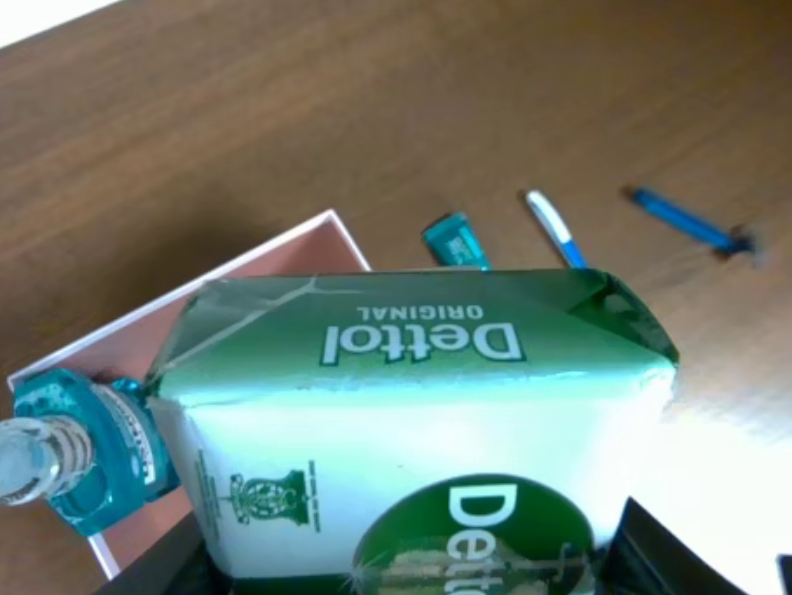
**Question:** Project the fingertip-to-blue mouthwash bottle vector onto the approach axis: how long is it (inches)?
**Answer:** 4.0 inches.

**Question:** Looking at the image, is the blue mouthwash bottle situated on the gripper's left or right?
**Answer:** Left.

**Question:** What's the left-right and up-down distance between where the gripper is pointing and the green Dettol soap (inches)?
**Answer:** Left by 0.0 inches, up by 1.4 inches.

